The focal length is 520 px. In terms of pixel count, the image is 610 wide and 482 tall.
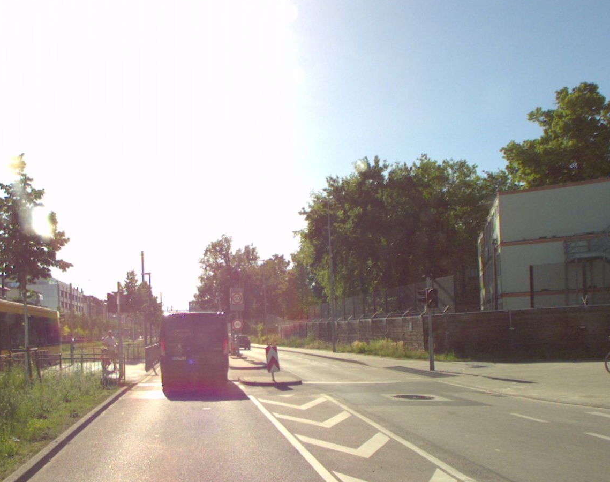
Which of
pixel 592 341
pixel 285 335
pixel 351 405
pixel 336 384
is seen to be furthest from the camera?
pixel 285 335

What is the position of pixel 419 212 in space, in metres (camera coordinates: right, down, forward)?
(8.44, -1.90, 45.51)

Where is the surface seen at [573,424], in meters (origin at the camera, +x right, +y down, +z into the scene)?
(4.13, 2.95, 9.10)

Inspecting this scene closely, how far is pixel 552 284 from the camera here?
31626mm

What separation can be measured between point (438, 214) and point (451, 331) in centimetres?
2220

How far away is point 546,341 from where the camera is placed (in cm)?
2444

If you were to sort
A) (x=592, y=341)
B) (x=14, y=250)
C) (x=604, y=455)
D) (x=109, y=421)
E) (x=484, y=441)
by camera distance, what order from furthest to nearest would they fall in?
1. (x=592, y=341)
2. (x=14, y=250)
3. (x=109, y=421)
4. (x=484, y=441)
5. (x=604, y=455)

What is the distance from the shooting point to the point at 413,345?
28249mm

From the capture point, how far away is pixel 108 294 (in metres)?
18.0

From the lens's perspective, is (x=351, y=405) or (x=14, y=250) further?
(x=14, y=250)

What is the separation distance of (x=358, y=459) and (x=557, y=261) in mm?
28386

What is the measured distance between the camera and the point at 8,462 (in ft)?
16.6

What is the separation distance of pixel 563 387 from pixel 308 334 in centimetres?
3333

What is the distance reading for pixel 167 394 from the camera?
39.7ft

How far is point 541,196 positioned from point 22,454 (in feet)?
103

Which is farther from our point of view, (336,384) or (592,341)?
(592,341)

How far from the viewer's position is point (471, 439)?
24.7ft

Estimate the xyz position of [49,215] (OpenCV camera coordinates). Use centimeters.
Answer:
(-683, -78, 1312)

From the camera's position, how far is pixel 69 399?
10.3 m

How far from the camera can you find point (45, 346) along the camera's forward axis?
82.7 feet

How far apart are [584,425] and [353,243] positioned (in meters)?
35.6

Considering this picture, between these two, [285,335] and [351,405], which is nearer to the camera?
[351,405]

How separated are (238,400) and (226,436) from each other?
4.09 metres
